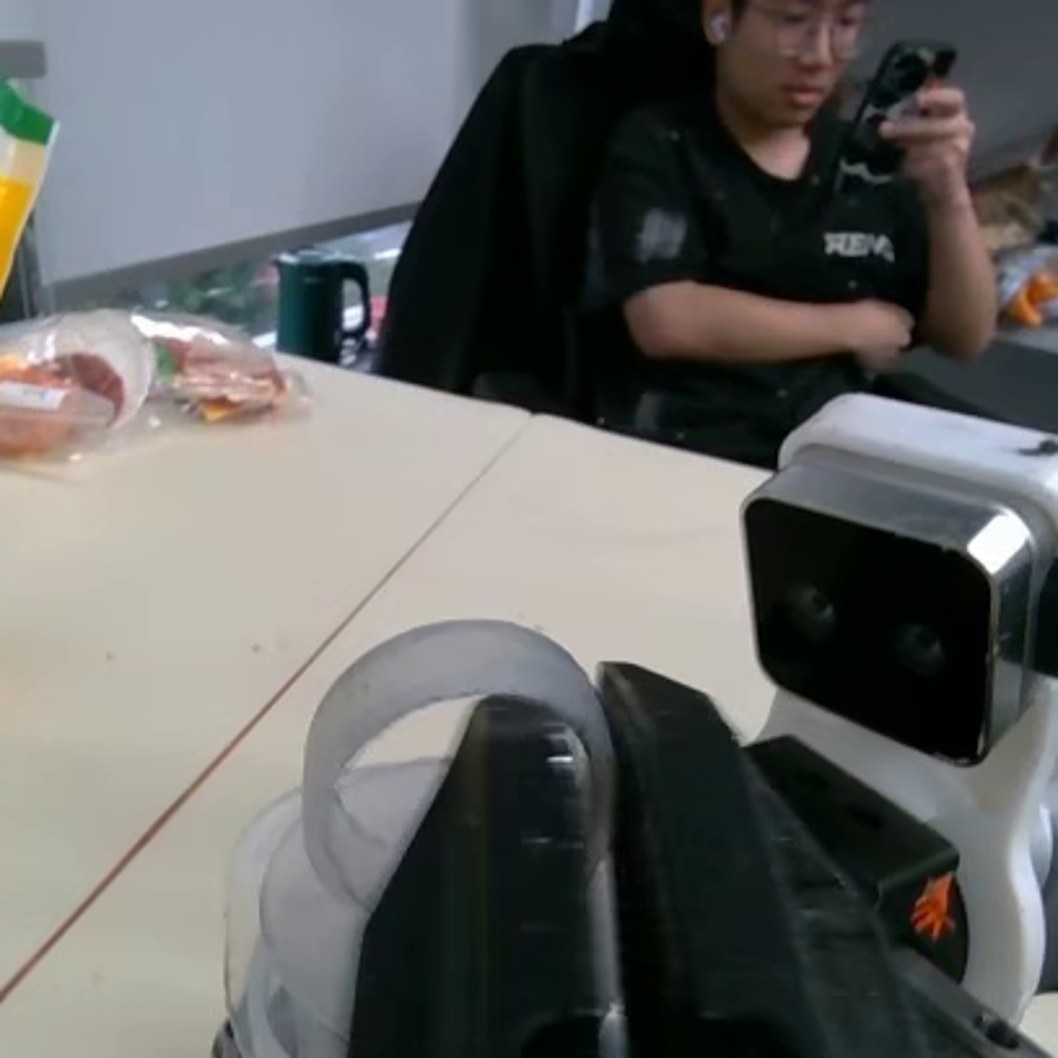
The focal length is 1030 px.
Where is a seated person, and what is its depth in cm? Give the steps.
Location: (768, 237)
Opposite edges: (587, 233), (981, 233)
Span in pixels = 981 - 587 = 394 px
Physical span ≈ 43.4 cm
Distance from the camera = focal length · physical span / span in pixels = 1030 · 43.4 / 394 = 113.5 cm
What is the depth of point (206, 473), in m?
0.615
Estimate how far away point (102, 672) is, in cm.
44.0
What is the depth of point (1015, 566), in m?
0.133
